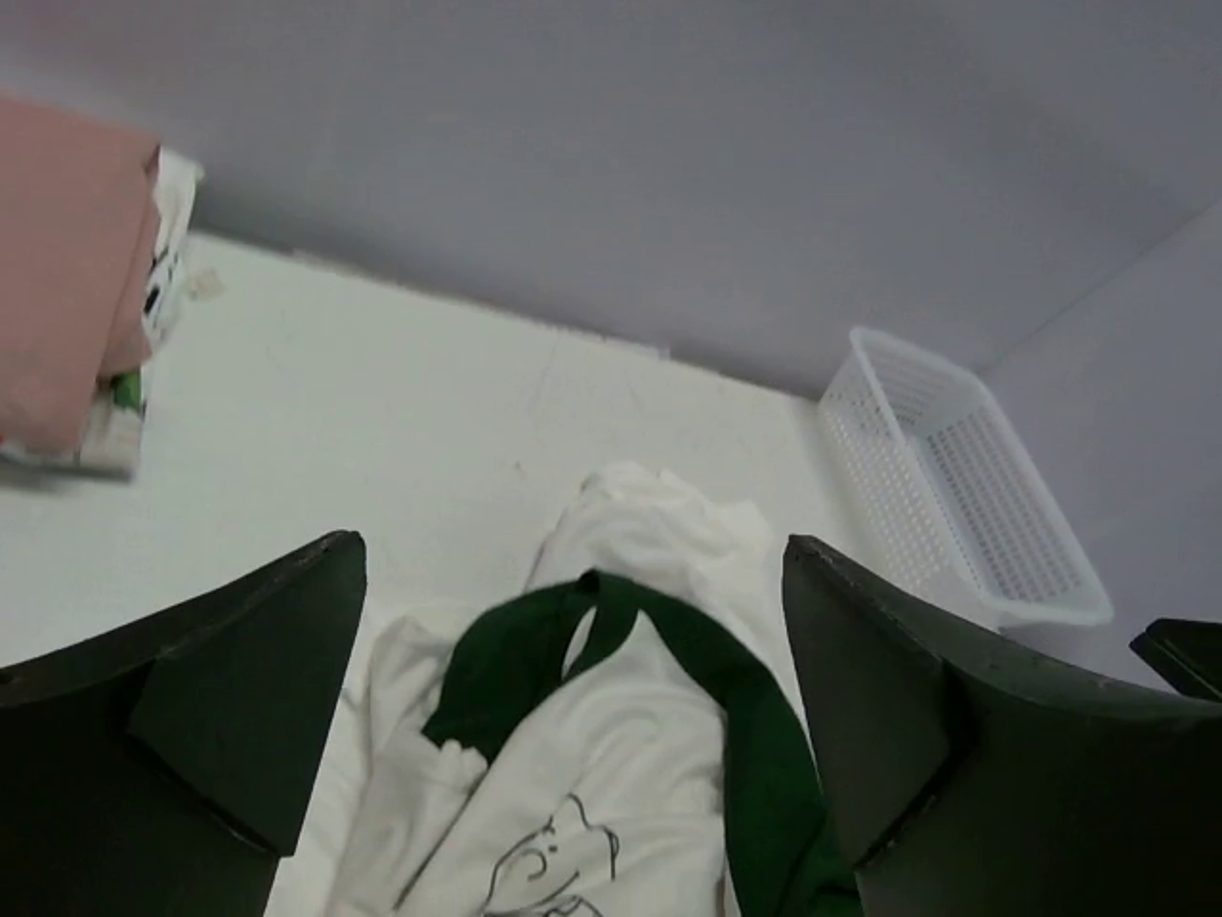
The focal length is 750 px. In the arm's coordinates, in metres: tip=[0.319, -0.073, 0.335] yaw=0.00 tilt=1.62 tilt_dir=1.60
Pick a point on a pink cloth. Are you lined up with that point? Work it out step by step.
Pink cloth: at (79, 214)
Spot straight below the gripper: (237, 885)
Offset right in the image ≈ -0.201 m
Offset up in the image ≈ 0.300 m
Image right, in the arm's axes = (cos(yaw), sin(yaw)) = (cos(0.00), sin(0.00)) = (1.000, 0.000)
Image up, in the arm's axes = (-sin(yaw), cos(yaw)) = (0.000, 1.000)
Move = offset right × image right + offset up × image up = -0.201 × (1.000, 0.000) + 0.300 × (0.000, 1.000) = (-0.201, 0.300) m
Goal = tip + move = (0.319, -0.073) + (-0.201, 0.300) = (0.118, 0.227) m
Distance to move = √((-0.201)² + 0.300²) = 0.361 m
Lined up (within 0.02 m)? 0.361 ≥ 0.02, so no
